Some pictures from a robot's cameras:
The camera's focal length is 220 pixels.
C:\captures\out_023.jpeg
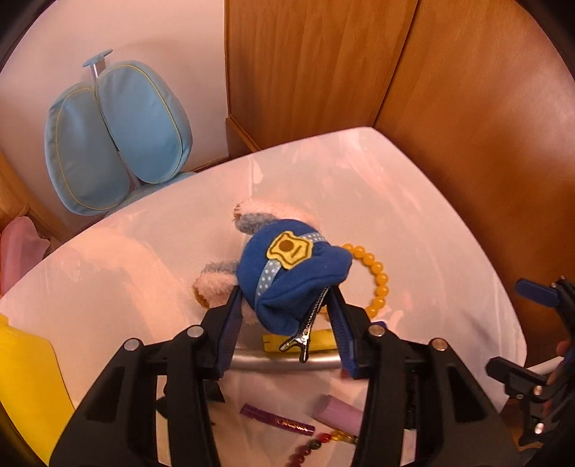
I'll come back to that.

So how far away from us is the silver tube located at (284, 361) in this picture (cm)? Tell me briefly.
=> Roughly 14.1 cm.
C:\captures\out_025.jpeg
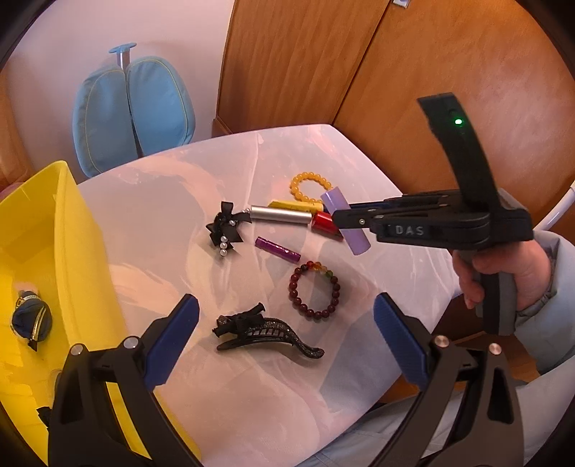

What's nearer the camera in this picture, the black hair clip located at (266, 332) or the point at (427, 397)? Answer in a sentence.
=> The point at (427, 397) sits closer.
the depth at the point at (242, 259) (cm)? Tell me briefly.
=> Looks like 26.2 cm.
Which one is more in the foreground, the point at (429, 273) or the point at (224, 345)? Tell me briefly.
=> Looks like the point at (224, 345).
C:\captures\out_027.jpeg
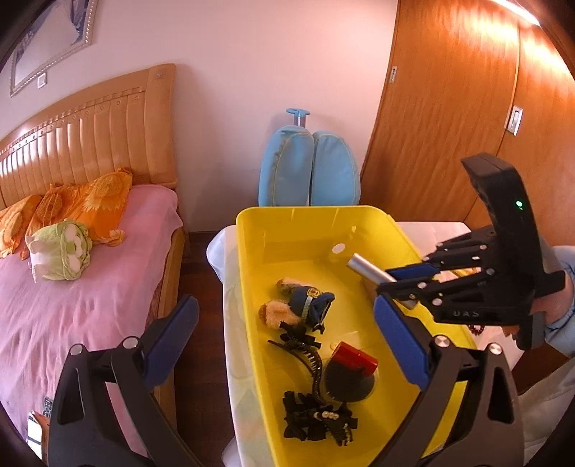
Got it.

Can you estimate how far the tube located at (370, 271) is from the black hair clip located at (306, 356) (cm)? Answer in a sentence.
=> It's about 13.6 cm.
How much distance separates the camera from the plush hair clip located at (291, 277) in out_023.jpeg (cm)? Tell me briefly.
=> 9.2 cm.
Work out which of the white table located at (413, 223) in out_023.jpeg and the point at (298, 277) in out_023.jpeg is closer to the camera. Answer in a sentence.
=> The point at (298, 277) in out_023.jpeg is in front.
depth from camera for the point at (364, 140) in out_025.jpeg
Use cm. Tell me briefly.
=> About 50.2 cm from the camera.
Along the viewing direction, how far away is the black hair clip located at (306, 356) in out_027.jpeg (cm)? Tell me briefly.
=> 24.4 cm or so.
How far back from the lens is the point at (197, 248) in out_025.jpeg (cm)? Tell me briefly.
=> Maybe 25.5 cm.
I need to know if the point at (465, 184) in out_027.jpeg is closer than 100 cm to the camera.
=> Yes.
